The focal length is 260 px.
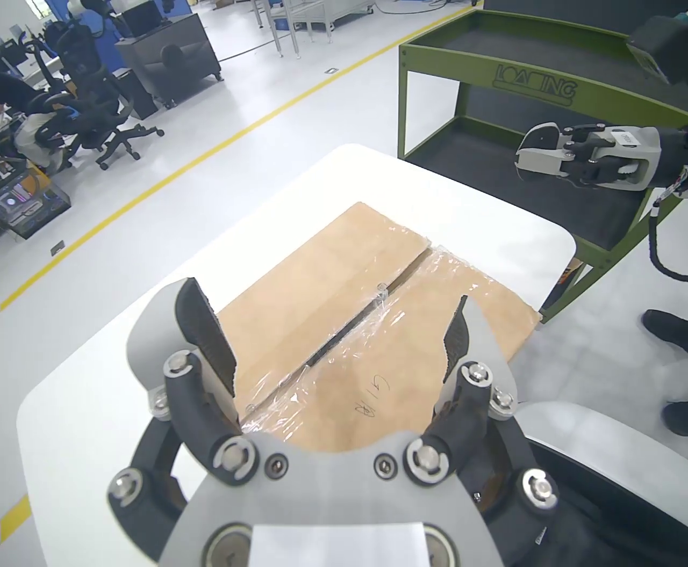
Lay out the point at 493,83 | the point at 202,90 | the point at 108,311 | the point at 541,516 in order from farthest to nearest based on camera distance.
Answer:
the point at 202,90
the point at 108,311
the point at 493,83
the point at 541,516

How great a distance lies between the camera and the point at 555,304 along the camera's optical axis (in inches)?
31.20

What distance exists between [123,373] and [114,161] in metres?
2.78

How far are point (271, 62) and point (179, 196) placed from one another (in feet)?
7.61

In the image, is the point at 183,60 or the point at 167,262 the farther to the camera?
the point at 183,60

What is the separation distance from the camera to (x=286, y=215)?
58.7 centimetres

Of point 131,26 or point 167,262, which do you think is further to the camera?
point 131,26

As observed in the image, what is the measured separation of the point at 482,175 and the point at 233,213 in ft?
4.45

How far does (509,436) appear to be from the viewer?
0.245 feet

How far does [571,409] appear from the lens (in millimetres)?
547

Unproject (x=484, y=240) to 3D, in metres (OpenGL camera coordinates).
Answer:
(0.278, 0.085, -0.470)

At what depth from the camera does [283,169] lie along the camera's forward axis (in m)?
1.75

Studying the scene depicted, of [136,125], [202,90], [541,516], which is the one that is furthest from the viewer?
[202,90]

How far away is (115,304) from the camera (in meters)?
1.35

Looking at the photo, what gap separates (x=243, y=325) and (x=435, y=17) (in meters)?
4.56

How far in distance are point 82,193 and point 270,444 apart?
10.008 ft

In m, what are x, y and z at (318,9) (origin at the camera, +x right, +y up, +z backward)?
(-0.201, 3.345, -2.875)

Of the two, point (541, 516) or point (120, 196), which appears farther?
point (120, 196)

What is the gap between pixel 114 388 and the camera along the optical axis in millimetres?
435

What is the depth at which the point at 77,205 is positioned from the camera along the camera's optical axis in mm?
1957

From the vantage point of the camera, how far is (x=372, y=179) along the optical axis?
0.60 metres

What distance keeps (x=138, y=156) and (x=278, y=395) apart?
9.333ft

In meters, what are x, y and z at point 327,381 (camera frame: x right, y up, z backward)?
(-0.006, -0.085, -0.228)
